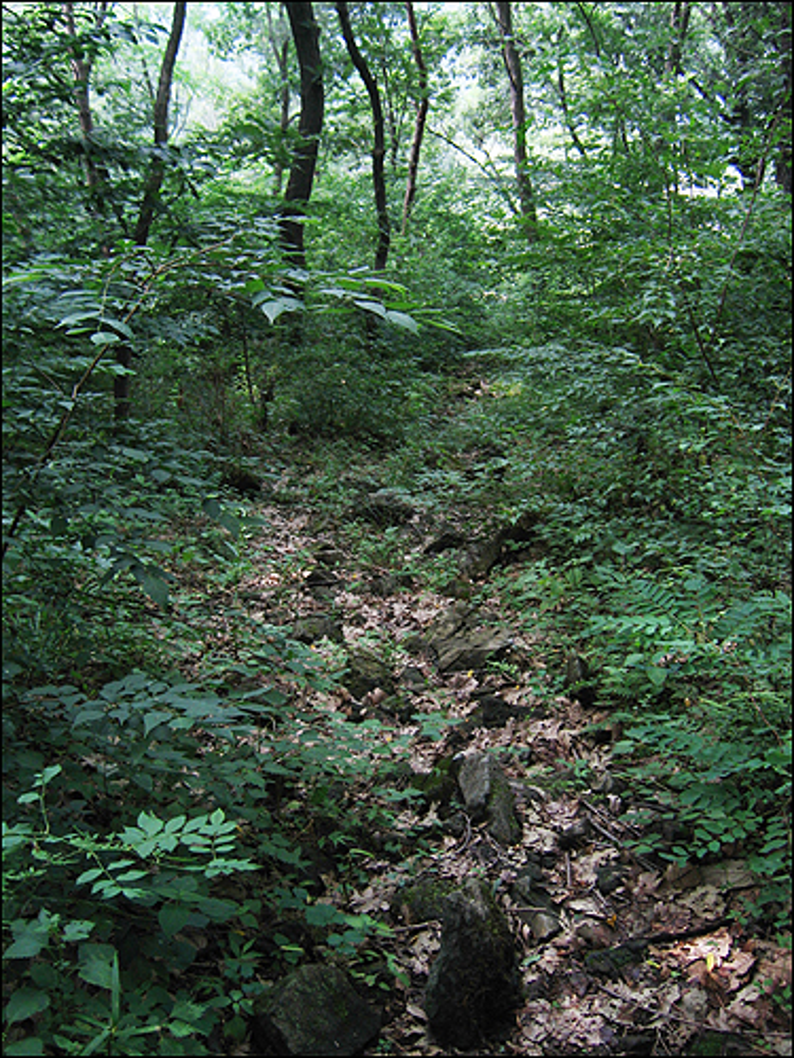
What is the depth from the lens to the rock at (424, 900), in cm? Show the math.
Edges: (395, 898), (447, 898)
Actual size across the view ≈ 20.7 cm
Size in pixels = 447 − 395 = 52 px
Focal length ≈ 670 px
Distance from the camera = focal length × actual size / size in pixels = 670 × 20.7 / 52 = 266.7 cm
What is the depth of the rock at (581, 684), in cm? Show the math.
Edges: (572, 654), (585, 708)
Actual size across the view ≈ 31.6 cm
Size in pixels = √((585 − 572)² + (708 − 654)²) = 56 px
Distance from the camera = focal length × actual size / size in pixels = 670 × 31.6 / 56 = 378.1 cm
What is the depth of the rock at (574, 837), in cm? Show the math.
Edges: (558, 845), (591, 828)
Actual size across the view ≈ 16.3 cm
Size in pixels = √((591 − 558)² + (845 − 828)²) = 37 px
Distance from the camera = focal length × actual size / size in pixels = 670 × 16.3 / 37 = 295.2 cm
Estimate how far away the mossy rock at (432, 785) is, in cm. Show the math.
Edges: (441, 760), (441, 806)
Actual size across the view ≈ 22.5 cm
Size in pixels = 806 − 760 = 46 px
Distance from the camera = focal length × actual size / size in pixels = 670 × 22.5 / 46 = 327.7 cm
